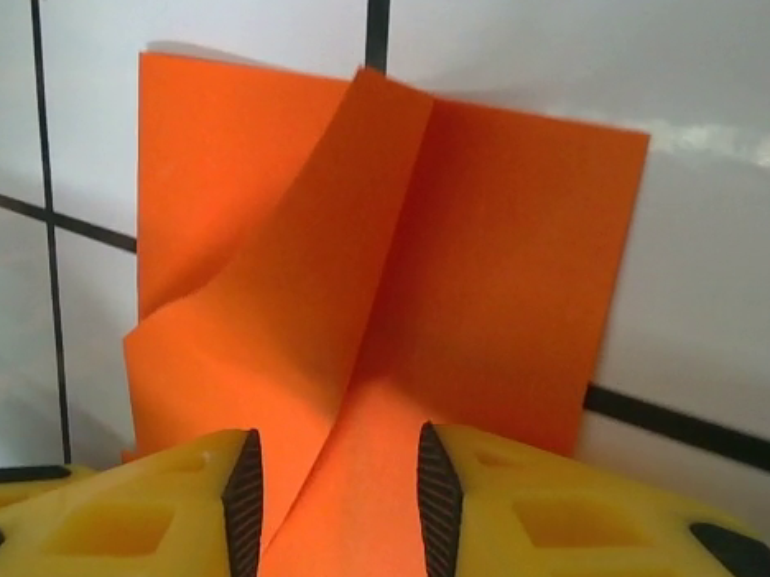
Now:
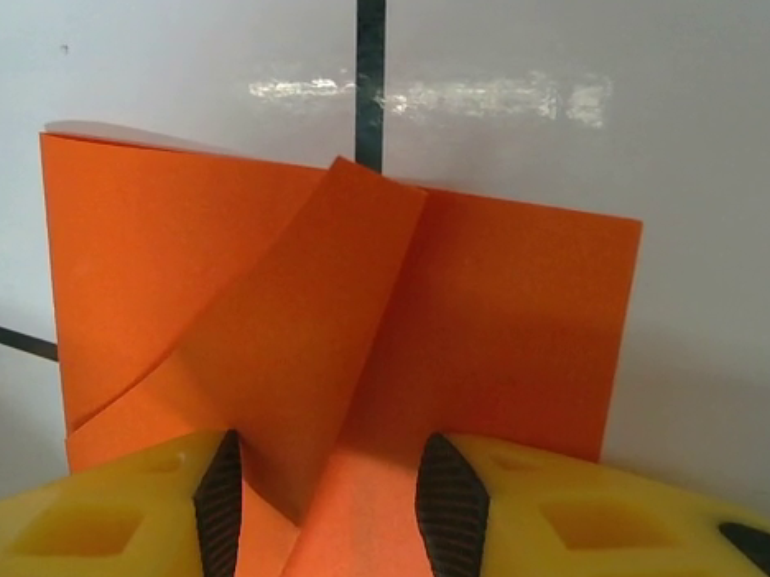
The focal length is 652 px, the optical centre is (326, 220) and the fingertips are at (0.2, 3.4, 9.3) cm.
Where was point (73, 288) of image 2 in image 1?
[153, 191]
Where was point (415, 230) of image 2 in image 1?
[424, 137]
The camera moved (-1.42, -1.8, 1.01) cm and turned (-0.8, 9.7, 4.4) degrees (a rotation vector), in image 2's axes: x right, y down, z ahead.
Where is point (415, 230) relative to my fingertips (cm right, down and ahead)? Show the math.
Same point in image 1: (424, 137)
Lens distortion: small
Corrected for the turn = (424, 137) rotated by (0.8, -9.7, -4.4) degrees = (306, 126)
Disparity in x = 306 − 415 = -109 px
Pixels from centre = 306 − 326 = -20 px
Depth = (focal length × move right − pixels from centre × move ahead) ÷ disparity = (652 × (-1.42) − (-20) × 1.01) ÷ (-109) = (-925.84 − (-20.2)) ÷ (-109) = -905.64 ÷ (-109) = 8.3 cm
Right of the camera = (x − centre x) × depth ÷ focal length = (415 − 326) × 8.3 ÷ 652 = 1.1 cm
Down from the camera = (y − centre y) × depth ÷ focal length = (230 − 220) × 8.3 ÷ 652 = 0.1 cm
Offset = (right, down, depth) − fingertips = (1.1, 0.1, 8.3) − (0.2, 3.4, 9.3) = (0.9, -3.3, -1.0) cm
Is that point where the fingertips would close? no
